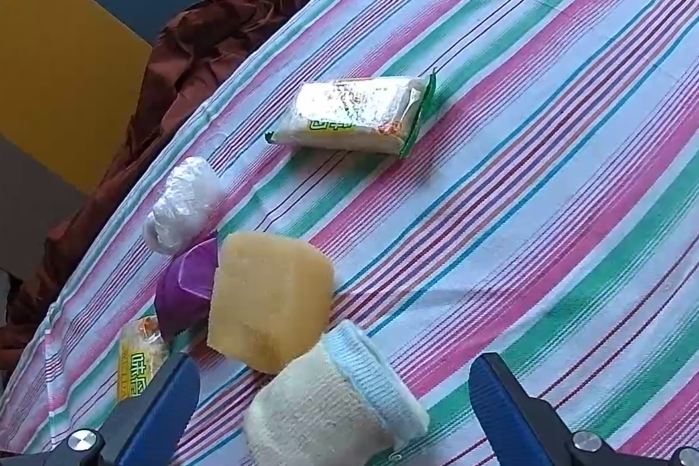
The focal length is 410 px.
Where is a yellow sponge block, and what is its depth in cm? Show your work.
Location: (273, 284)
Opposite edges: (258, 370), (283, 236)
Apparent size = sqrt((283 - 258)**2 + (370 - 236)**2) = 136 px
True size ~ 6.6 cm
Depth = focal length * true size / apparent size = 410 * 6.6 / 136 = 19.9 cm
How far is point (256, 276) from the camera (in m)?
0.198
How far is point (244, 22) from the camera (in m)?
0.491
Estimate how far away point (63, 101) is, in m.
0.723
